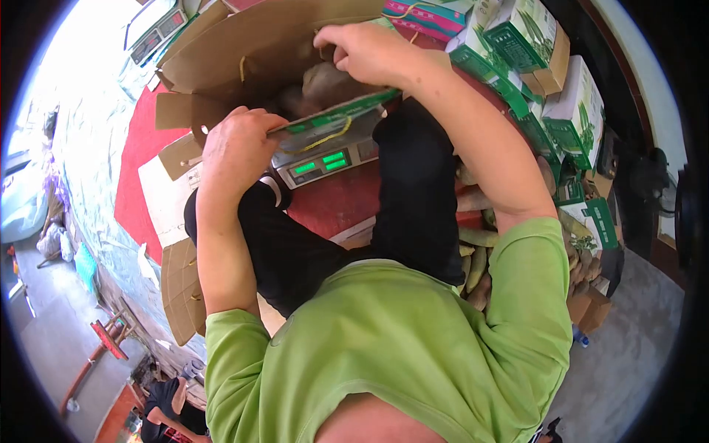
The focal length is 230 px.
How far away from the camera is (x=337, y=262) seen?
46.0cm

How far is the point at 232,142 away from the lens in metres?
0.193

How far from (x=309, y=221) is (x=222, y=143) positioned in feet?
1.742

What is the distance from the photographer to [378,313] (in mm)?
242

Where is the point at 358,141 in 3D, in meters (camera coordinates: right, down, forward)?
(0.025, -0.207, 0.570)

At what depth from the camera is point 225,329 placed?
0.231 meters

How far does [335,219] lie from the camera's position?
0.726 metres

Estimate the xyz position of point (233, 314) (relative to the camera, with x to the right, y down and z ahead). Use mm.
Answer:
(-154, 125, 256)

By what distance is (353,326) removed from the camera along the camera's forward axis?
9.17 inches

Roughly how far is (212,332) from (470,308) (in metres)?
0.338

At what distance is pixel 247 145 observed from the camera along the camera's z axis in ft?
0.647

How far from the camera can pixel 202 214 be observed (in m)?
0.196

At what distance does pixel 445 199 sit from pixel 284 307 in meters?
0.345

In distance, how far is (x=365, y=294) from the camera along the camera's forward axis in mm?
278

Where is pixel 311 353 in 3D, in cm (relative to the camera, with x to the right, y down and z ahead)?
(-3.8, 14.1, 20.7)
